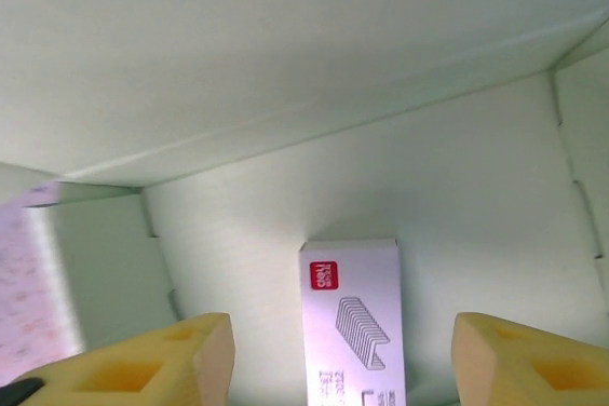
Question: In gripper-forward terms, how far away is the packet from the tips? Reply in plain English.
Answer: Depth-wise, along the approach, the packet lies in front of the fingers by 2.5 centimeters.

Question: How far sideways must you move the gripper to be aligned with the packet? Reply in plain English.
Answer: In the left-right direction, the packet is displaced from the claw by 0.3 centimeters right.

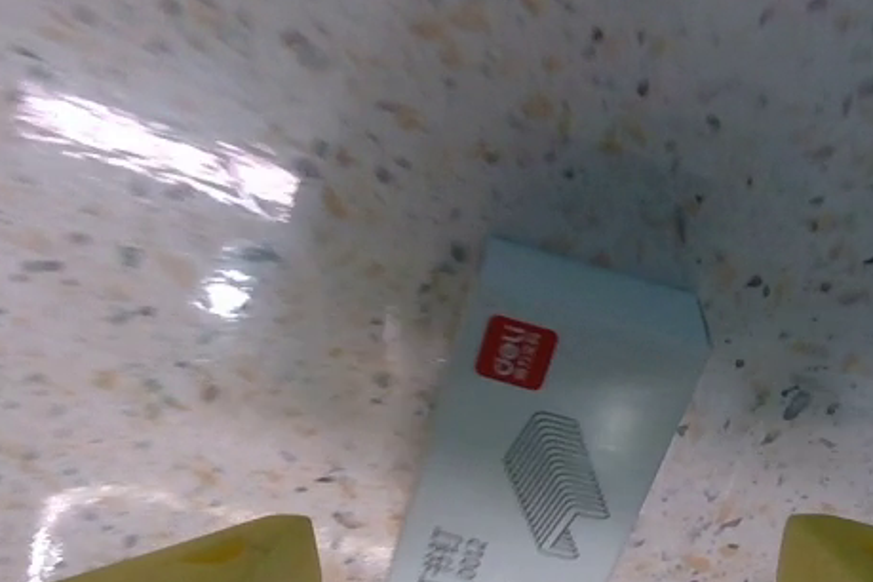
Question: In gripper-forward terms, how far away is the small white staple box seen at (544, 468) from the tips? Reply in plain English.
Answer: Depth-wise, along the approach, the small white staple box lies in front of the fingers by 0.8 centimeters.

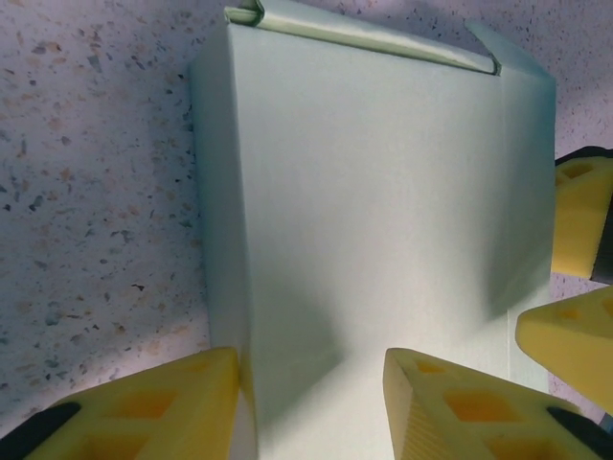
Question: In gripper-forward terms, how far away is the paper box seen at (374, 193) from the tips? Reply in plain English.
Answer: Depth-wise, along the approach, the paper box seen at (374, 193) lies in front of the fingers by 2.8 centimeters.

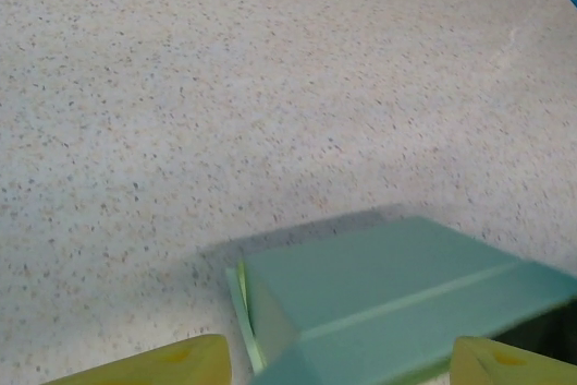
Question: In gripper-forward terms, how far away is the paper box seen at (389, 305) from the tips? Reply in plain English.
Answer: Depth-wise, along the approach, the paper box seen at (389, 305) lies in front of the fingers by 9.6 centimeters.

